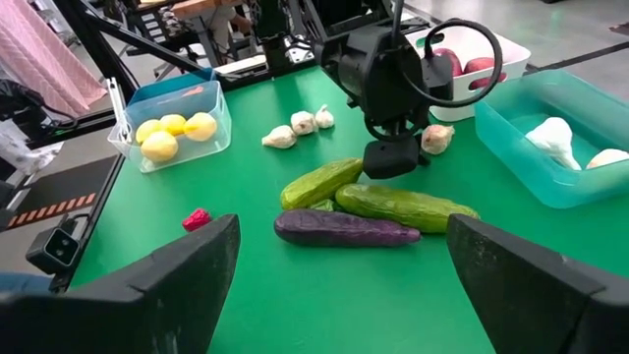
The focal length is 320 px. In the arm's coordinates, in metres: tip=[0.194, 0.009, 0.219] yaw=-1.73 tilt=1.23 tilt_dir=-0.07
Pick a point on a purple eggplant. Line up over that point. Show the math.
Purple eggplant: pixel (313, 227)
Where the gripper would land: below the image
Error right in the image ≈ -0.064 m
Error up in the image ≈ 0.173 m
Image right, in the arm's axes = (cos(yaw), sin(yaw)) = (cos(-1.73), sin(-1.73)) = (-0.159, -0.987)
Image up, in the arm's axes = (-sin(yaw), cos(yaw)) = (0.987, -0.159)
Move = error right × image right + error up × image up = -0.064 × (-0.159, -0.987) + 0.173 × (0.987, -0.159) = (0.181, 0.036) m
Target = tip + move = (0.194, 0.009) + (0.181, 0.036) = (0.375, 0.045) m
Length of the move = √(0.181² + 0.036²) = 0.185 m
Lined up before the move (within 0.02 m)? 0.185 ≥ 0.02, so no
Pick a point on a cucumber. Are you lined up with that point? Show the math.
Cucumber: pixel (420, 210)
Where the gripper would land: below the image
Error right in the image ≈ 0.060 m
Error up in the image ≈ 0.182 m
Image right, in the arm's axes = (cos(yaw), sin(yaw)) = (cos(-1.73), sin(-1.73)) = (-0.159, -0.987)
Image up, in the arm's axes = (-sin(yaw), cos(yaw)) = (0.987, -0.159)
Move = error right × image right + error up × image up = 0.060 × (-0.159, -0.987) + 0.182 × (0.987, -0.159) = (0.170, -0.088) m
Target = tip + move = (0.194, 0.009) + (0.170, -0.088) = (0.364, -0.079) m
Length of the move = √(0.170² + (-0.088)²) = 0.191 m
Lined up (within 0.02 m)? 0.191 ≥ 0.02, so no
